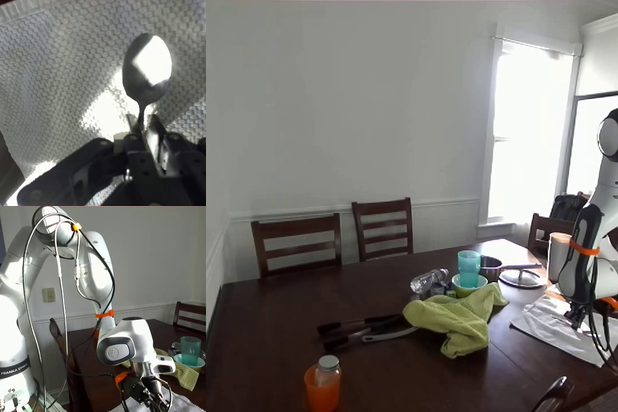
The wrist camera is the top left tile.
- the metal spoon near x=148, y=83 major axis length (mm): 49
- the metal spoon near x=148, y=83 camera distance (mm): 140
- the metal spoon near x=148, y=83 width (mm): 32
